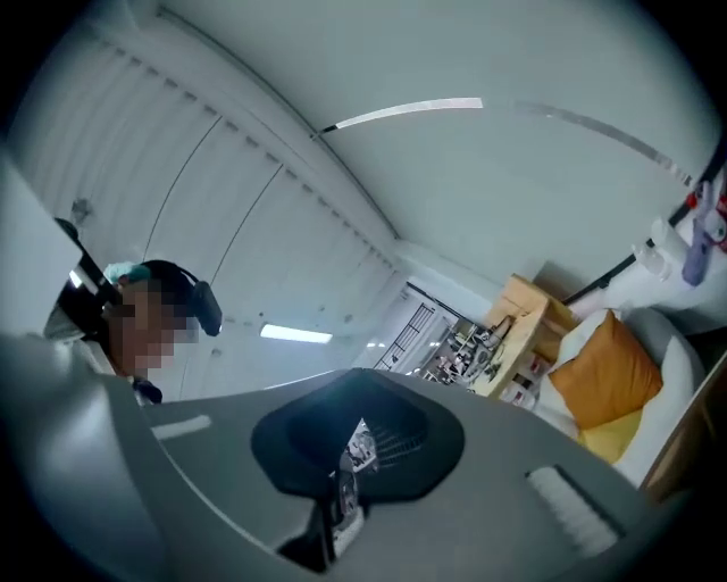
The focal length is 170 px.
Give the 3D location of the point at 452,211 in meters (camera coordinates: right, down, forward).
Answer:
(0.664, -0.539, 1.137)

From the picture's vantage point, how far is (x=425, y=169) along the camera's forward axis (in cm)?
92.1

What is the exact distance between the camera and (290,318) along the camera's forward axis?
235.1 centimetres

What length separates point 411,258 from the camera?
7.566ft

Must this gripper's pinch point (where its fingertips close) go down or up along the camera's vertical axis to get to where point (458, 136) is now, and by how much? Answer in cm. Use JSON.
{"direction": "up", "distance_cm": 71.4}

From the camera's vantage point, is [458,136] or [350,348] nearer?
[458,136]

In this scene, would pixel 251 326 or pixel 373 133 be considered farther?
pixel 251 326

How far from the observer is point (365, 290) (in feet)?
10.371

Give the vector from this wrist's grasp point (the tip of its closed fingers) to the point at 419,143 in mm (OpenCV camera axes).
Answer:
(312, -811, 643)

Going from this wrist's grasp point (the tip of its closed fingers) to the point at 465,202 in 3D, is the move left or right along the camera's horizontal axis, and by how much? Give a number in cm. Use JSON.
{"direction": "right", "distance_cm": 66.8}

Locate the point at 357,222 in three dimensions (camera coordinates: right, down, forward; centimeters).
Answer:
(-6.8, -75.1, 199.6)

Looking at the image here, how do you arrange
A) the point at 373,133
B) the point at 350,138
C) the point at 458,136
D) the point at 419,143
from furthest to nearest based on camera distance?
the point at 350,138 → the point at 373,133 → the point at 419,143 → the point at 458,136

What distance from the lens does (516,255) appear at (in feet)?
3.312

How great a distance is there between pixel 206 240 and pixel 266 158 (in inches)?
36.76

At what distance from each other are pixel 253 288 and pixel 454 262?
2388 millimetres

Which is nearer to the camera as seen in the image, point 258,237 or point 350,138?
point 350,138

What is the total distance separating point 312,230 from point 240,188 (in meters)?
0.895

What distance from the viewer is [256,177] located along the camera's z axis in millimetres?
1280

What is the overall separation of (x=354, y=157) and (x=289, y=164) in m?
0.641

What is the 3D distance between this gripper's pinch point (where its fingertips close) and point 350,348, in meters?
4.095

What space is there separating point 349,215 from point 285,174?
81.1 centimetres

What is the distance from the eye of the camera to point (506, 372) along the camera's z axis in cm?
74.1

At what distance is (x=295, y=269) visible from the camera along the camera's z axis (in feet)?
6.681

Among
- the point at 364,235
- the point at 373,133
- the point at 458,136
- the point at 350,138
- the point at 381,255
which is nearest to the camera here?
the point at 458,136

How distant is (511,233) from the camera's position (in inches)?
34.42

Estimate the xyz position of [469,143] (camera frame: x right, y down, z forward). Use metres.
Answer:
(0.475, -0.627, 0.564)

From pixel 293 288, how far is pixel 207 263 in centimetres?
104.7
